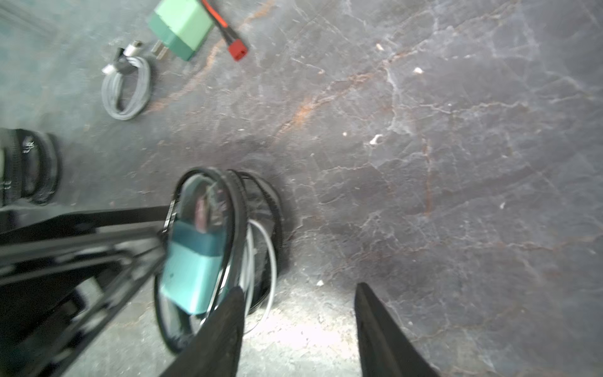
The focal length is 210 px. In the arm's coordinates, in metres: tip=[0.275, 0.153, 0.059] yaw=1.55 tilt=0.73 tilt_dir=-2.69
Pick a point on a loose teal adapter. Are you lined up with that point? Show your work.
Loose teal adapter: pixel (181, 27)
Going straight down, the gripper lands at: (325, 277)
Error right in the picture ≈ -0.117 m
Error up in the picture ≈ 0.190 m
Picture right, in the arm's axes = (cos(yaw), sin(yaw)) = (cos(1.55), sin(1.55)) = (0.021, 1.000)
Picture up, in the arm's axes = (-sin(yaw), cos(yaw)) = (-1.000, 0.021)
Move = error right * picture right + error up * picture up = -0.117 * (0.021, 1.000) + 0.190 * (-1.000, 0.021) = (-0.192, -0.113) m
Goal = tip + move = (0.275, 0.153) + (-0.192, -0.113) = (0.083, 0.040) m
Distance to move = sqrt((-0.192)^2 + (-0.113)^2) = 0.223 m
Lined up (within 0.02 m)? 0.223 >= 0.02, so no
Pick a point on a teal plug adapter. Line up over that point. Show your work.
Teal plug adapter: pixel (192, 268)
Going straight down, the gripper lands at: (325, 277)
Error right in the picture ≈ -0.057 m
Error up in the picture ≈ 0.011 m
Picture right, in the arm's axes = (cos(yaw), sin(yaw)) = (cos(1.55), sin(1.55)) = (0.021, 1.000)
Picture up, in the arm's axes = (-sin(yaw), cos(yaw)) = (-1.000, 0.021)
Move = error right * picture right + error up * picture up = -0.057 * (0.021, 1.000) + 0.011 * (-1.000, 0.021) = (-0.012, -0.057) m
Goal = tip + move = (0.275, 0.153) + (-0.012, -0.057) = (0.263, 0.096) m
Distance to move = sqrt((-0.012)^2 + (-0.057)^2) = 0.058 m
Already lined up (within 0.02 m)? 0.058 >= 0.02, so no
